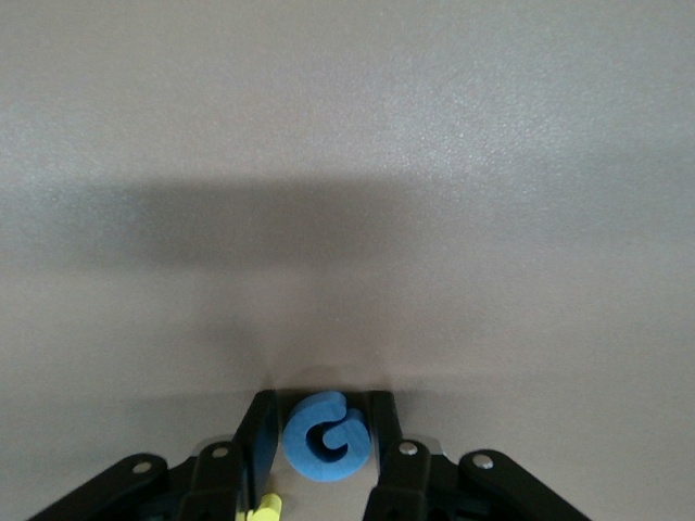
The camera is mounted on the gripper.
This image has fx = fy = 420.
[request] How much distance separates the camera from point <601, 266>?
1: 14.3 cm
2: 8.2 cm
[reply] 1
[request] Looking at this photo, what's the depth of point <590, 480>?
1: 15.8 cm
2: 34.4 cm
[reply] 1
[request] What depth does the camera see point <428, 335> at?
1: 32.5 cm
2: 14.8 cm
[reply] 2
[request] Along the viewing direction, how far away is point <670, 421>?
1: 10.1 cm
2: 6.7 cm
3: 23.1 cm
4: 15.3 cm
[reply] 4
